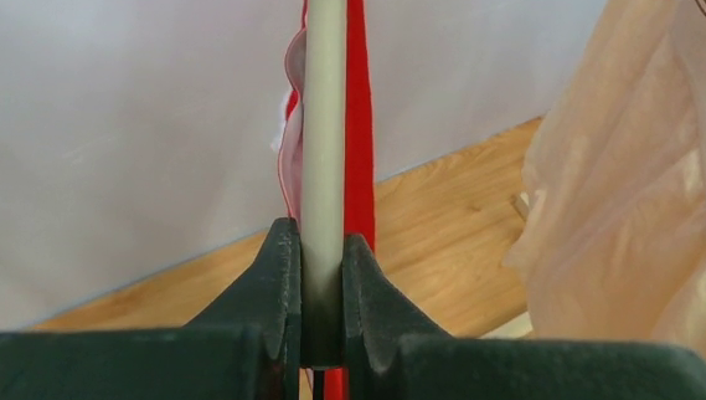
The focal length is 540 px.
Question: Which lies at the greater depth: the spot at pixel (x=663, y=41) or the spot at pixel (x=527, y=107)?
Answer: the spot at pixel (x=527, y=107)

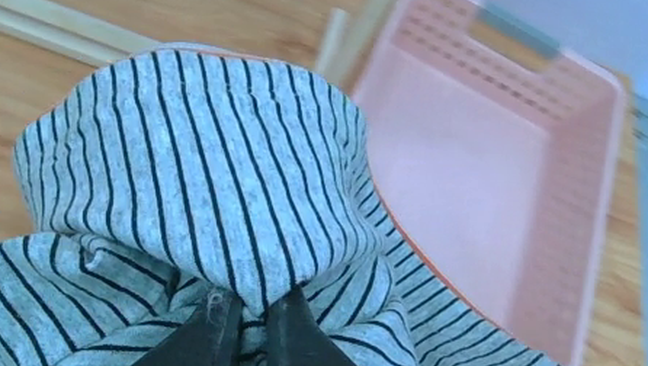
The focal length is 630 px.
Question: Which lies at the greater depth: the spot at pixel (x=555, y=285) or the spot at pixel (x=413, y=63)?
Answer: the spot at pixel (x=413, y=63)

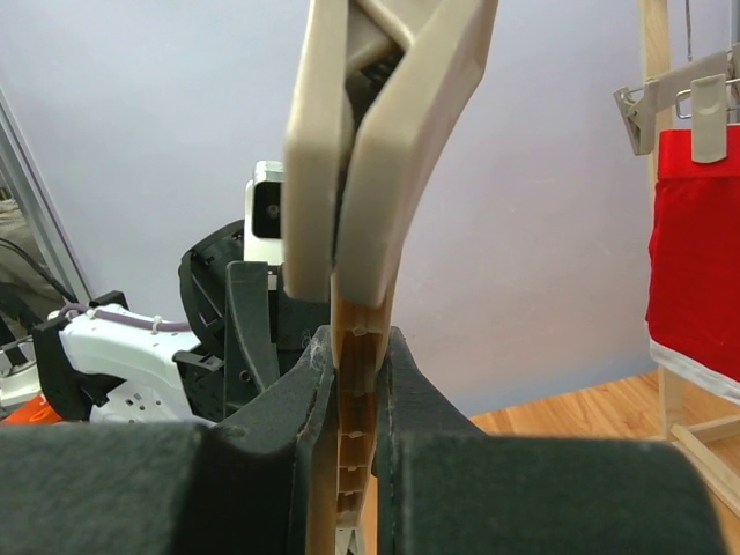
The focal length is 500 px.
Question: Which lies at the greater depth: the spot at pixel (x=316, y=355) or the spot at pixel (x=44, y=234)?
Answer: the spot at pixel (x=44, y=234)

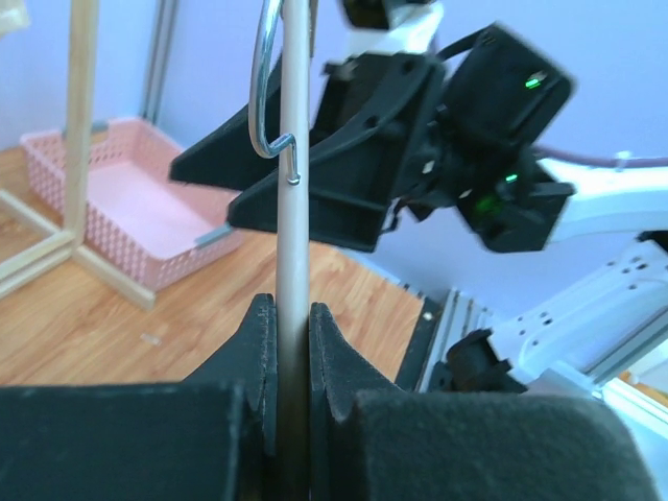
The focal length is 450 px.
Question: Which lies at the greater depth: the spot at pixel (x=464, y=162) or the spot at pixel (x=358, y=225)?
Answer: the spot at pixel (x=464, y=162)

